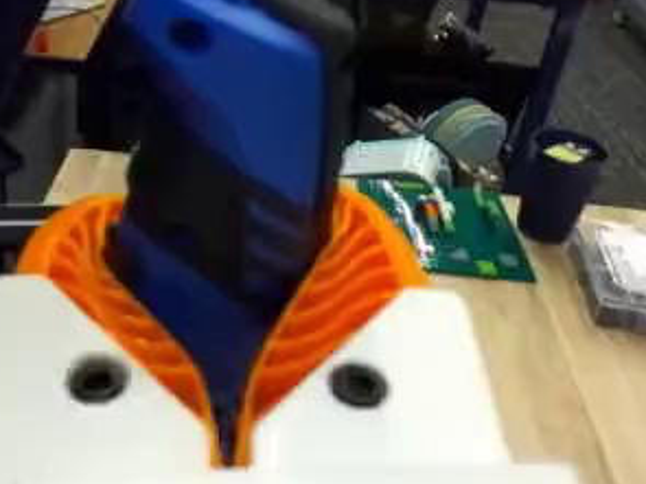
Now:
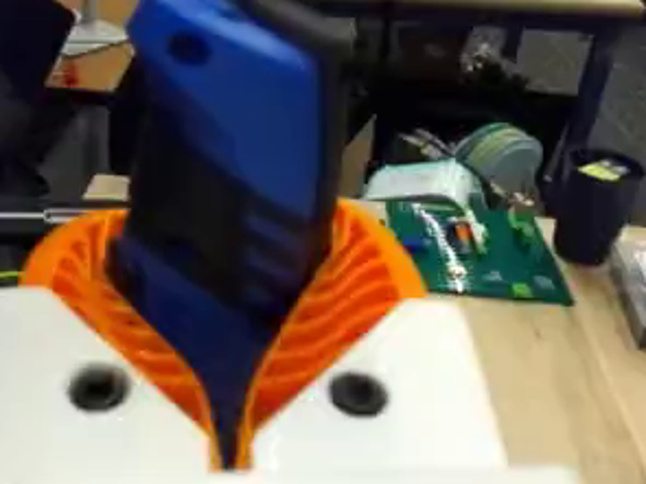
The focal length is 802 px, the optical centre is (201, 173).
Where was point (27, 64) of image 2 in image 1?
[1, 33]
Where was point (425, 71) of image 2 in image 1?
[391, 39]
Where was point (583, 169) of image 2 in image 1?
[548, 151]
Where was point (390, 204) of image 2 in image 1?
[361, 181]
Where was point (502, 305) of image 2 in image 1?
[469, 282]
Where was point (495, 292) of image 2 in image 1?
[462, 269]
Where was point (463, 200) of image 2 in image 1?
[431, 177]
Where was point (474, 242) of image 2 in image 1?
[441, 220]
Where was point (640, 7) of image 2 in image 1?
out of view
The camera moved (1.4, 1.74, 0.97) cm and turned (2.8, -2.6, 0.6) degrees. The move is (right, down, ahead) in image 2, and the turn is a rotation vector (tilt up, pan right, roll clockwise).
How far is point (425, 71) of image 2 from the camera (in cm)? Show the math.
In image 1: (391, 39)
Lens distortion: small
Corrected for the turn = (391, 39) rotated by (-2.8, 2.6, -0.6) degrees = (427, 75)
Disparity in y = 75 - 71 = 4 px, too small to triangulate
Depth ~ 309.2 cm
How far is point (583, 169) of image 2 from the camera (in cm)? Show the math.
In image 1: (548, 151)
Lens distortion: small
Corrected for the turn = (548, 151) rotated by (-2.8, 2.6, -0.6) degrees = (592, 186)
Disparity in y = 186 - 169 = 17 px
Pixels from centre = 186 - 173 = 13 px
Depth = (focal length * move down - pixels from centre * move ahead) / disparity = (802 * 1.74 - 13 * 0.97) / 17 = (1395.48 - 12.61) / 17 = 1382.87 / 17 = 81.3 cm
